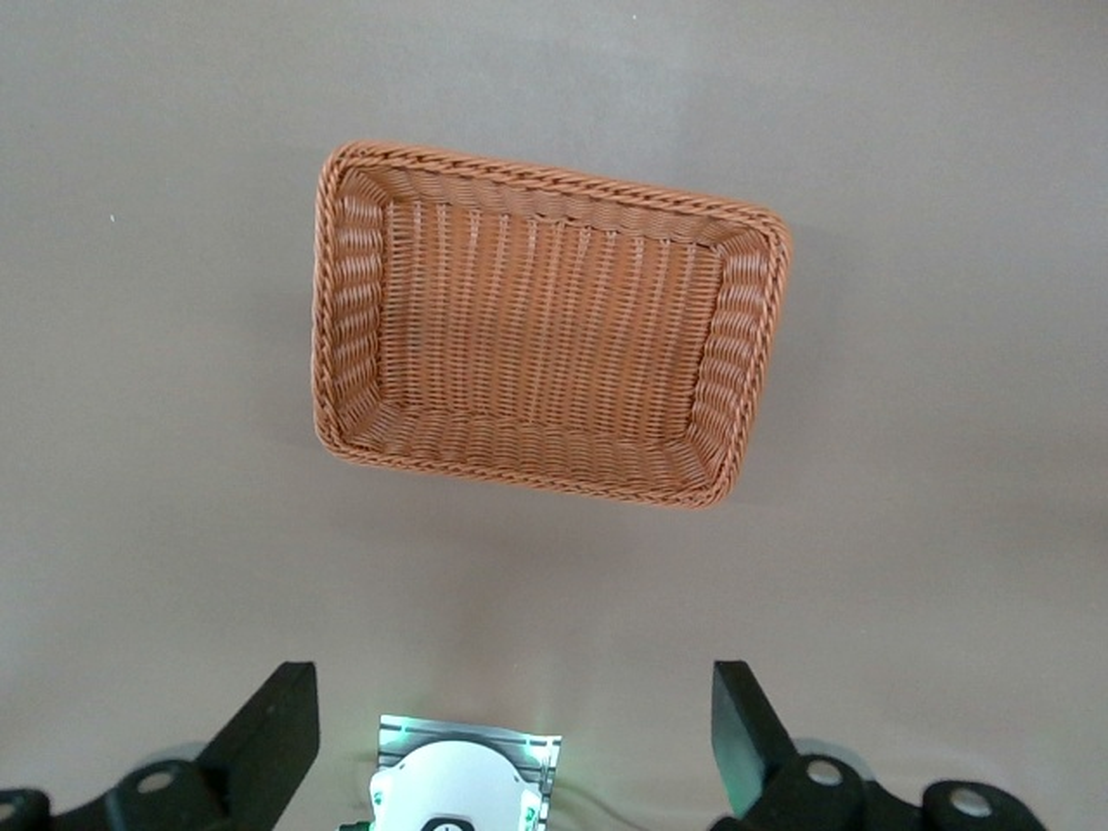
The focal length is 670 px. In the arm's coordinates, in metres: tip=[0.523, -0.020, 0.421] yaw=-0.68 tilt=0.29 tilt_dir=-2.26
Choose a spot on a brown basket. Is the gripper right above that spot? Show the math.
Brown basket: at (541, 328)
Going straight down, the gripper lands at: (545, 310)
Gap right in the picture ≈ -0.004 m
Gap up in the picture ≈ -0.015 m
Picture right, in the arm's axes = (cos(yaw), sin(yaw)) = (cos(-0.68), sin(-0.68)) = (0.778, -0.629)
Picture up, in the arm's axes = (-sin(yaw), cos(yaw)) = (0.629, 0.778)
Move = gap right × picture right + gap up × picture up = -0.004 × (0.778, -0.629) + (-0.015) × (0.629, 0.778) = (-0.013, -0.009) m
Target = tip + move = (0.523, -0.020) + (-0.013, -0.009) = (0.510, -0.029) m
Distance to move = √((-0.013)² + (-0.009)²) = 0.016 m
Lined up (within 0.02 m)? 0.016 < 0.02, so yes
